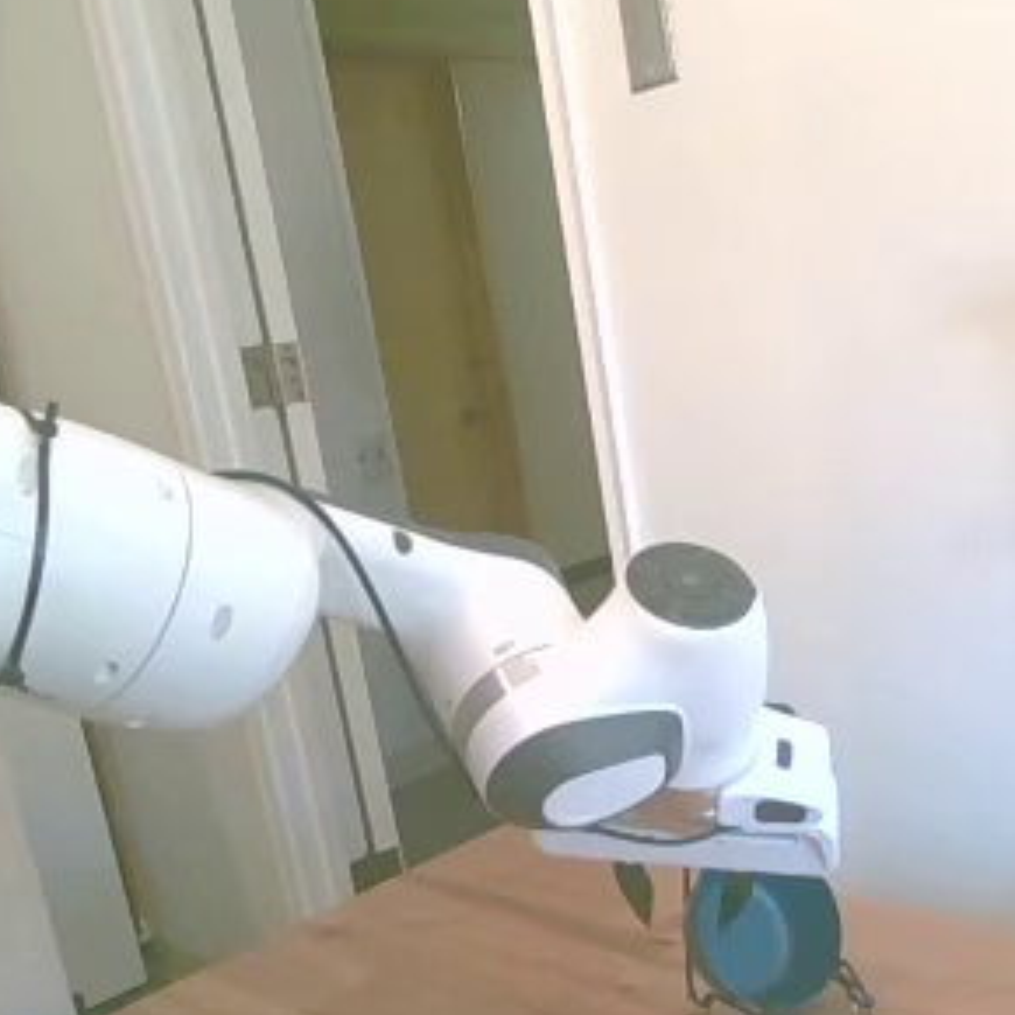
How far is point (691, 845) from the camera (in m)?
0.875
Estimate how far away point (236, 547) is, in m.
0.538
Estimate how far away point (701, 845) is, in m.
0.874
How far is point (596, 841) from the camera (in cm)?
88.1
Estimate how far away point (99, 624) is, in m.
0.497
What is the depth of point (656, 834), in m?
0.870
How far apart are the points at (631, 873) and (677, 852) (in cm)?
5.2
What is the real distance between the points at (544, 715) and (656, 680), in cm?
6.0
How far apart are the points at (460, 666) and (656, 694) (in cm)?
10.8
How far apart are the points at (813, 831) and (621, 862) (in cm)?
14.5
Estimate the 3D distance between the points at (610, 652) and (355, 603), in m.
0.137
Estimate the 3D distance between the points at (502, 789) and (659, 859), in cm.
20.9
